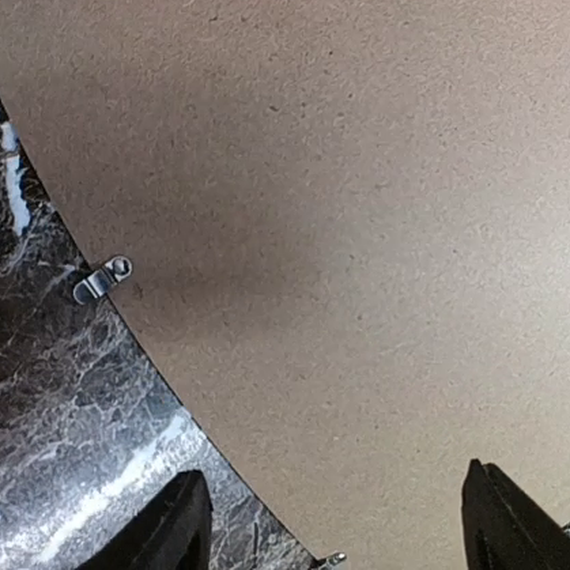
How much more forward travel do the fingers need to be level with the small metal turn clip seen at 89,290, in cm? 5.6 cm
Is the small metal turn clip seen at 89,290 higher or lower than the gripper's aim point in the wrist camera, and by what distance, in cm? 1.8 cm up
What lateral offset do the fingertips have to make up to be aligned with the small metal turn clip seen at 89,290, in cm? 7.9 cm left
